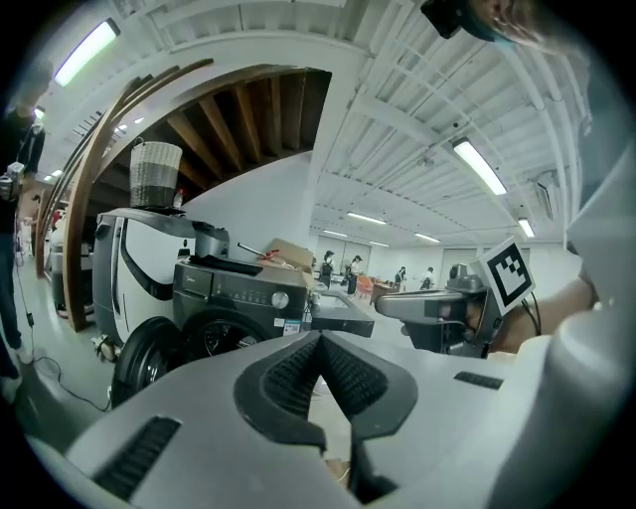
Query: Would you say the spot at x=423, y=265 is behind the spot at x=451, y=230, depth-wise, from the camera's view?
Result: Yes
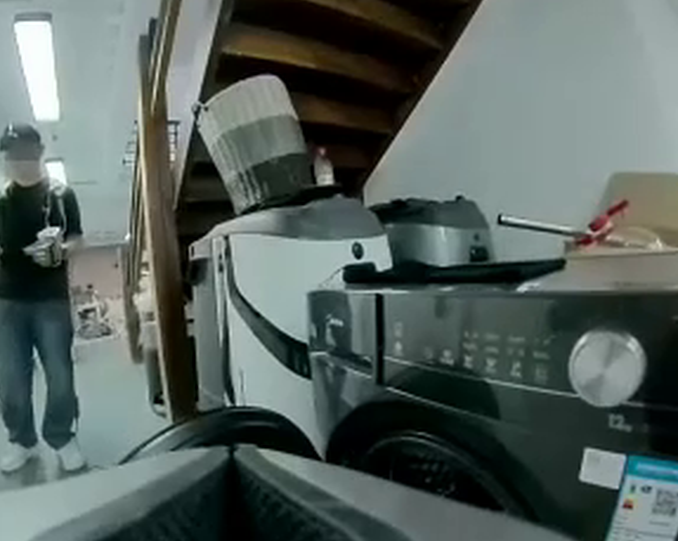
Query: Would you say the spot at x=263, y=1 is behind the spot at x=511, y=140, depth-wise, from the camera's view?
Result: No
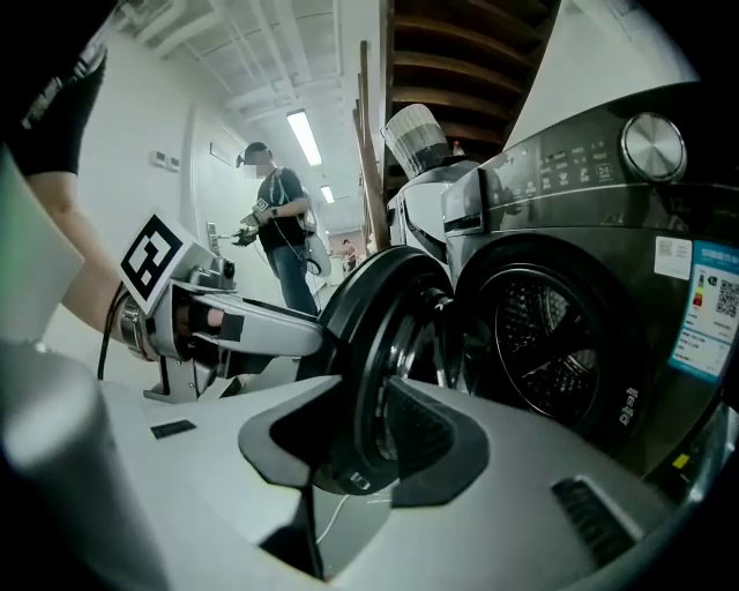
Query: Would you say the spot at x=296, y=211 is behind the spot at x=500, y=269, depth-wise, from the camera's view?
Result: Yes
